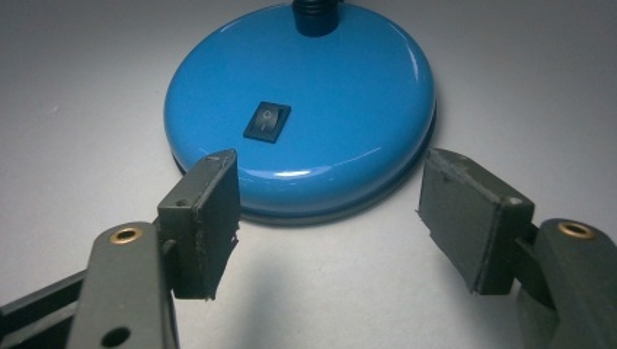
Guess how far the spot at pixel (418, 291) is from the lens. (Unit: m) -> 0.122 meters
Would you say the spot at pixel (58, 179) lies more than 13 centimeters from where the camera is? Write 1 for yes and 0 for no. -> 1
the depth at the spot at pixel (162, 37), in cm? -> 23.0 centimeters
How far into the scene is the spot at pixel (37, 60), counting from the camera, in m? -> 0.228 meters
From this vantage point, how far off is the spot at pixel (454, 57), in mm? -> 191 millimeters
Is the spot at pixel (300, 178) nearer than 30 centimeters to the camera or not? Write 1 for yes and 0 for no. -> 1
